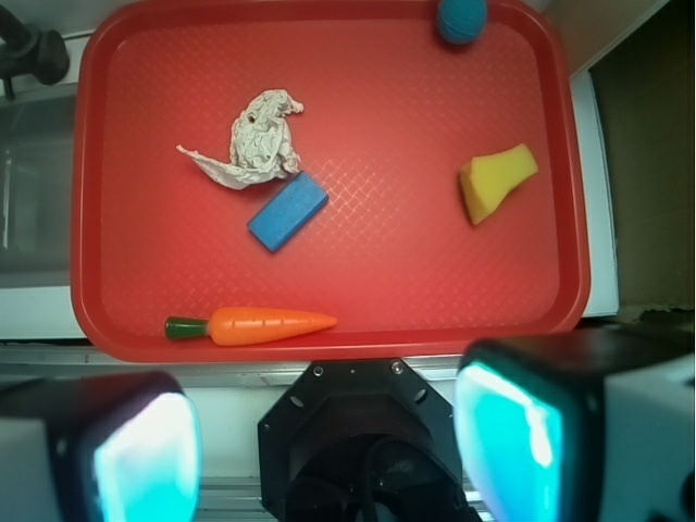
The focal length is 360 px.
The picture puts the green sponge at <496, 183> at a depth of 277 mm.
The camera sees the spot at pixel <204, 91> at a depth of 295 mm.
From the viewpoint of this photo, the spot at pixel <238, 322> is 261 mm away.
distance from the spot at pixel <449, 156> to the spot at pixel <497, 193> is roughly 52 mm
The estimated depth of the spot at pixel <449, 156> from the camera is 299 mm.
